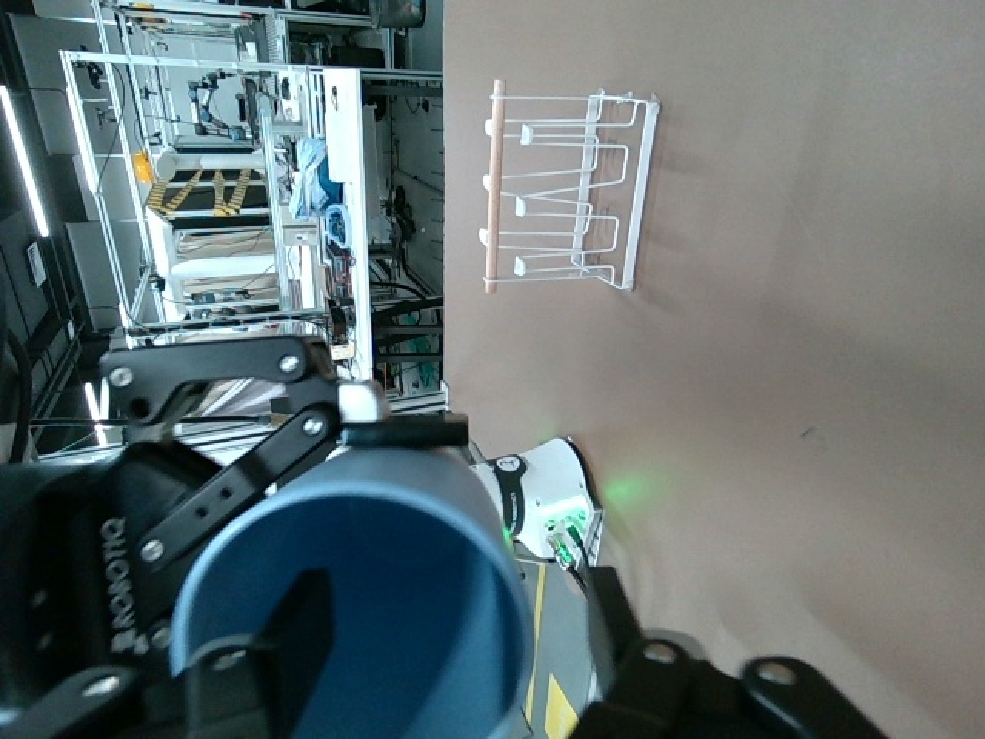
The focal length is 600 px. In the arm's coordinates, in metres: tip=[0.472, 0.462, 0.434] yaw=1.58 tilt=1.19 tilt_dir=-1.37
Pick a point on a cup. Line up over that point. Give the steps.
Cup: at (356, 618)
Where the gripper would land: (493, 579)
Error right in the picture ≈ -0.021 m
Error up in the picture ≈ -0.018 m
Picture right, in the arm's axes = (cos(yaw), sin(yaw)) = (cos(1.58), sin(1.58)) = (-0.009, 1.000)
Picture up, in the arm's axes = (-sin(yaw), cos(yaw)) = (-1.000, -0.009)
Move = error right * picture right + error up * picture up = -0.021 * (-0.009, 1.000) + (-0.018) * (-1.000, -0.009) = (0.018, -0.021) m
Goal = tip + move = (0.472, 0.462) + (0.018, -0.021) = (0.490, 0.441) m
Distance to move = sqrt(0.018^2 + (-0.021)^2) = 0.028 m
Already lined up (within 0.02 m)? 0.028 >= 0.02, so no
